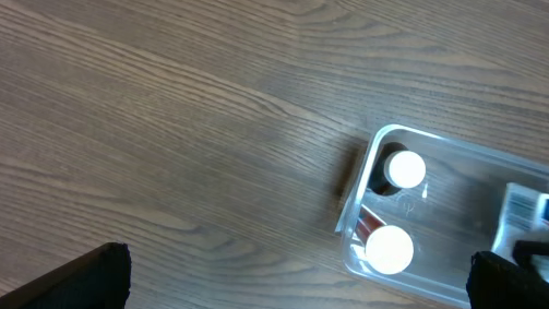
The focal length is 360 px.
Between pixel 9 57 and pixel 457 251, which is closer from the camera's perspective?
pixel 457 251

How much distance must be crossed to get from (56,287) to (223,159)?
32.5 cm

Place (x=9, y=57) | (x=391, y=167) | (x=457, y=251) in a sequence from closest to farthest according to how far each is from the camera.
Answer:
(x=391, y=167), (x=457, y=251), (x=9, y=57)

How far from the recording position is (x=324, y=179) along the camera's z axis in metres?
0.392

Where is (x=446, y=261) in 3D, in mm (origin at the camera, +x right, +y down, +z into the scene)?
(191, 119, 384)

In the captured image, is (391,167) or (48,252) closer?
(391,167)

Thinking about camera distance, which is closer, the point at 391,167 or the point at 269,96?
the point at 391,167

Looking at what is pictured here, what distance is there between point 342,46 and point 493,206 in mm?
249

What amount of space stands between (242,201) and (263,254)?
0.204 feet

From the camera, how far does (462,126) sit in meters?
0.386

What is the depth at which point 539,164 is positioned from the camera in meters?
0.382

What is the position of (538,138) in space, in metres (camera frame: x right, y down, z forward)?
(0.302, -0.018, 0.382)

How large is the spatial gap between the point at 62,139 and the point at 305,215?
28.0 centimetres

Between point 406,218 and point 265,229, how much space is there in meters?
0.156

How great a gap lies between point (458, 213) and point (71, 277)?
0.398m

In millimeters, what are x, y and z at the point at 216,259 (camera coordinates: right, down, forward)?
(-62, 113, 395)

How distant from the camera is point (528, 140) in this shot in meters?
0.383

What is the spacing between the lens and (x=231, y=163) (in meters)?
0.396

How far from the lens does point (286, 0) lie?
397 millimetres

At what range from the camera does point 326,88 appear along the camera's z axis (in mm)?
393

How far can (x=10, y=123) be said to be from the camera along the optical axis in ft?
1.337

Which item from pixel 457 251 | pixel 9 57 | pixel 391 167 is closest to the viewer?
pixel 391 167

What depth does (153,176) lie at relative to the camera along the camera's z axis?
0.399m
